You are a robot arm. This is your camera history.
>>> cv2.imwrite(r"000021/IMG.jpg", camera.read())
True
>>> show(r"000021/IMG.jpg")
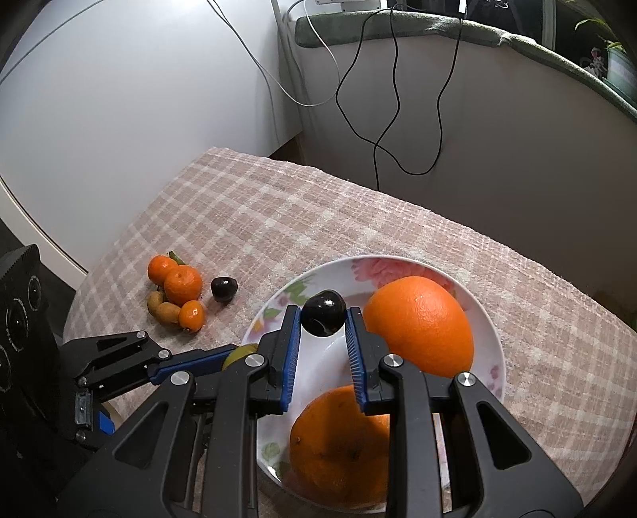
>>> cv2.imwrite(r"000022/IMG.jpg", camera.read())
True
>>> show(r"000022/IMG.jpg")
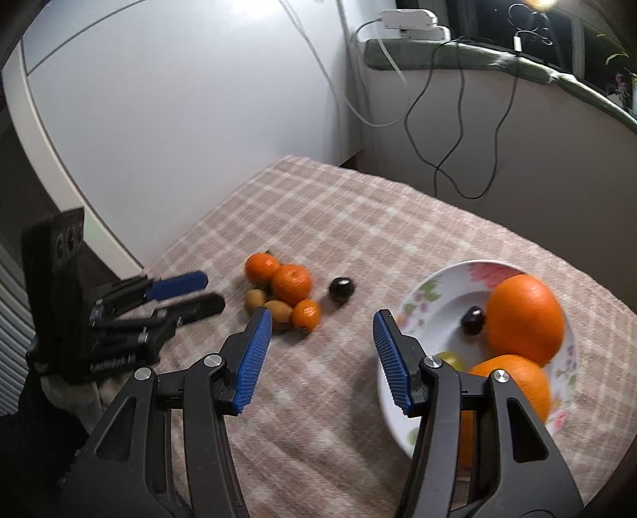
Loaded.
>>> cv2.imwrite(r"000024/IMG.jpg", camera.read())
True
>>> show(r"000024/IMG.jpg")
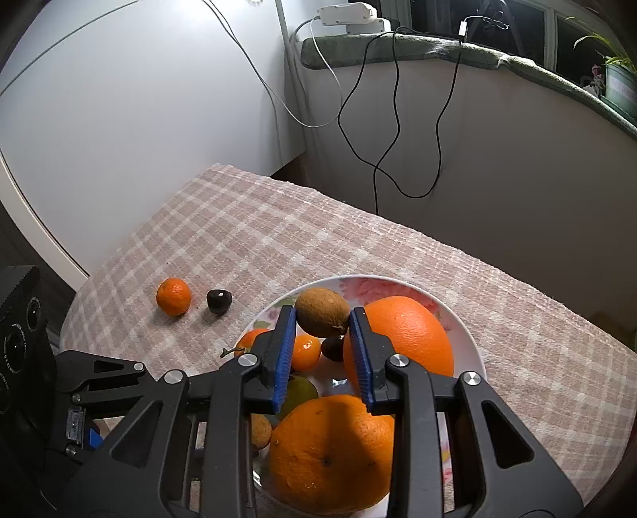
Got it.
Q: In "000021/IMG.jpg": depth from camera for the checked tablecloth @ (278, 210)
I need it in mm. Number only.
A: 270
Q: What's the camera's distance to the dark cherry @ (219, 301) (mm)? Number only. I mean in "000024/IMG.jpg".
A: 208
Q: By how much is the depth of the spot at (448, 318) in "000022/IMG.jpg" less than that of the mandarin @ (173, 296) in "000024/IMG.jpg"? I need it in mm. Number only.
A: 28
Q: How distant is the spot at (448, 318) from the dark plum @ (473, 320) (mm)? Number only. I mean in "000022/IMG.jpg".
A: 24
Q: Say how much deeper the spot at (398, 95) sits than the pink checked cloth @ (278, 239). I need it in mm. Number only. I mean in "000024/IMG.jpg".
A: 107
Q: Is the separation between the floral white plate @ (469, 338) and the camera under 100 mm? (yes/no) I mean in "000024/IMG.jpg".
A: no
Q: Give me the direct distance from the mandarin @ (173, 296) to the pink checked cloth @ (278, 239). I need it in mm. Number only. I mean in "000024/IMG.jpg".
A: 131
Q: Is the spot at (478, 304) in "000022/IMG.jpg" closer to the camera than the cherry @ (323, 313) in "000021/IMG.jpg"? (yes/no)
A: no
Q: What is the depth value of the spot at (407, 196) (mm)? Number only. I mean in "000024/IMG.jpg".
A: 542
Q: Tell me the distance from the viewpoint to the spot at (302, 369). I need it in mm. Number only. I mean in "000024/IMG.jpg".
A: 154
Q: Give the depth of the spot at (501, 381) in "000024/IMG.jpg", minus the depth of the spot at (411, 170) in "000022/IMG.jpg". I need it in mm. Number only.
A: -446
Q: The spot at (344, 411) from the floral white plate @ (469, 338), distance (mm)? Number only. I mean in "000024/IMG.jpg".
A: 100
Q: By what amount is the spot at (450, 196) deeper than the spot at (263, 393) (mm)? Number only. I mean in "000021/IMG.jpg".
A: 439
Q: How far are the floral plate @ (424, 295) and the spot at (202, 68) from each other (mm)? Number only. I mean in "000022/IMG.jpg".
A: 429
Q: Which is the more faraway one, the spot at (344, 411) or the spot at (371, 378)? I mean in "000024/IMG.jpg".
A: spot at (344, 411)
